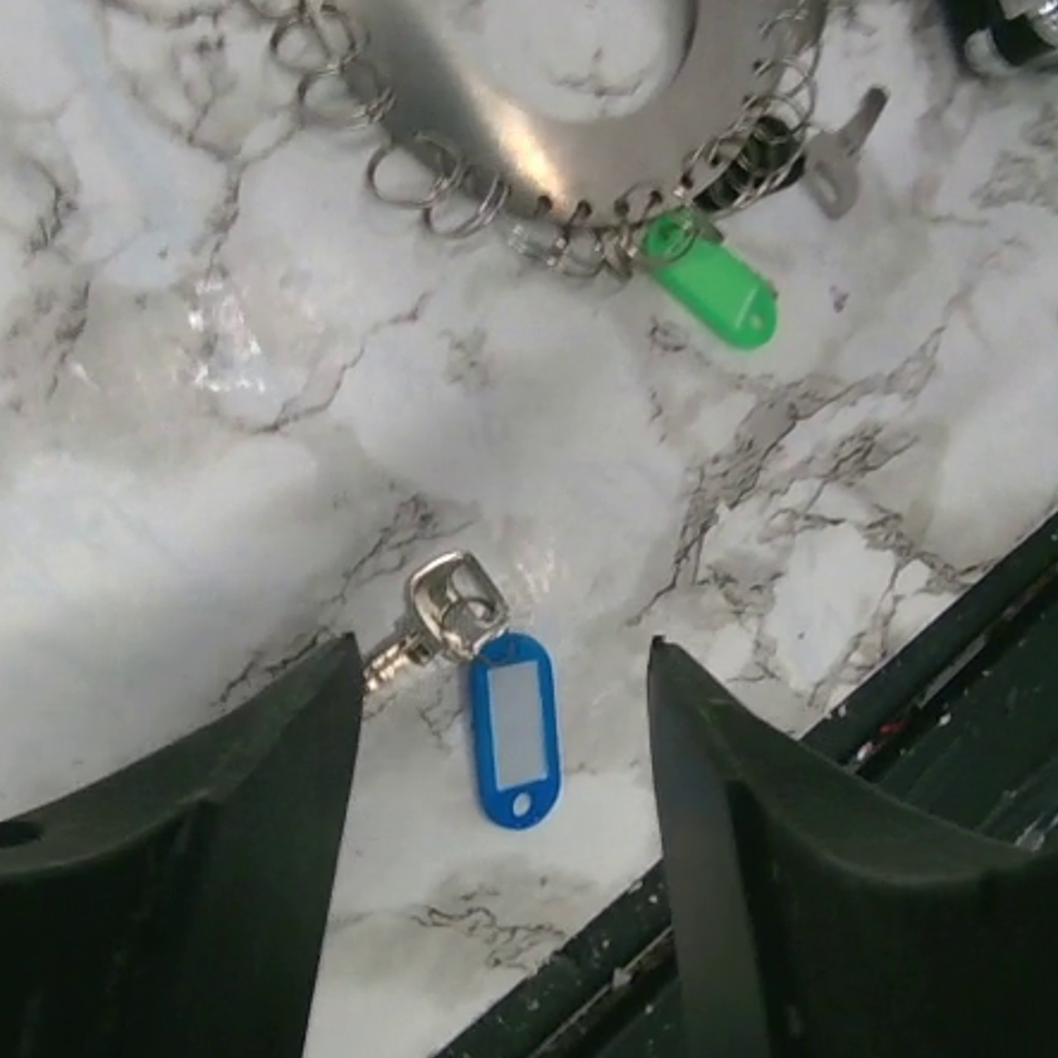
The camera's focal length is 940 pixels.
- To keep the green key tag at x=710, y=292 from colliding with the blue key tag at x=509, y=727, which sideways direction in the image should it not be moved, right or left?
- left
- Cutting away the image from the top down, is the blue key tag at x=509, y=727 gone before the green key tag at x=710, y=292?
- no
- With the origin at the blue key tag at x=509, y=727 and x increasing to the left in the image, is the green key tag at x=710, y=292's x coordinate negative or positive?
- negative
